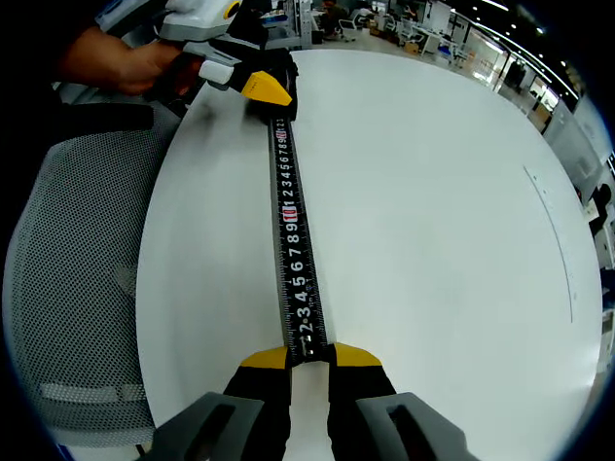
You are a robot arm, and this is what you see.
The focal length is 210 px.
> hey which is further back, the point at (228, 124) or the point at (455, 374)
It would be the point at (228, 124).
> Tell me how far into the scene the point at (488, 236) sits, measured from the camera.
Estimated at 14.8 cm.
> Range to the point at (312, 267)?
About 12.7 cm.
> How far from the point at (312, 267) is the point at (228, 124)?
Estimated: 20.0 cm.
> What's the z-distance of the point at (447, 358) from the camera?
10.7 cm from the camera.
